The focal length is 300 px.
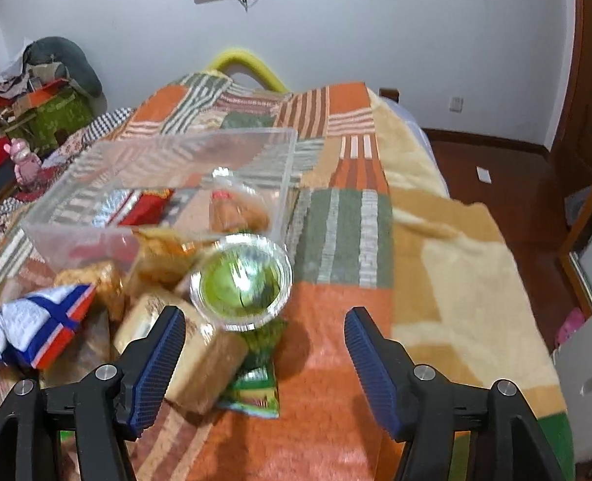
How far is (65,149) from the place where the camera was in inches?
38.08

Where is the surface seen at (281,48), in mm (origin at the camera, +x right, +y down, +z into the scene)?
(-48, -995, 1338)

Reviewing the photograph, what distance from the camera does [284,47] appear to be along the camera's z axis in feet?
4.380

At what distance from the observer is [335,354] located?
0.194 metres

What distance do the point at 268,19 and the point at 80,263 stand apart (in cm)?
150.9

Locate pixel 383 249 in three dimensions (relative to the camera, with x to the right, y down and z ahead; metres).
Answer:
(0.077, 0.008, 0.255)

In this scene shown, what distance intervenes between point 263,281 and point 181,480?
0.127 metres

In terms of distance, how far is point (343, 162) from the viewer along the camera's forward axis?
46.8 cm

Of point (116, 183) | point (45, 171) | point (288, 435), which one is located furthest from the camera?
point (45, 171)

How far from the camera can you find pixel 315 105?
67.5cm

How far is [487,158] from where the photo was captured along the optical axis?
1524 millimetres

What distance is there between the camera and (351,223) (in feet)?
0.920

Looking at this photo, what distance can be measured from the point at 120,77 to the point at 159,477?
1.929 m

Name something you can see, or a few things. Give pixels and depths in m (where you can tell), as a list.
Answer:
- red snack pack [147, 207]: 0.282 m
- clear plastic bin [175, 169]
- blue-and-white bag [36, 323]: 0.128 m
- tan packet [188, 352]
- bed [442, 287]: 0.229 m

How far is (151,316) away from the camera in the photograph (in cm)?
16.7

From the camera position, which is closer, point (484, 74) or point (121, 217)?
point (121, 217)

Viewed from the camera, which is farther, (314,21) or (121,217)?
(314,21)

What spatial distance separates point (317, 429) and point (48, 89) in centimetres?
190.7
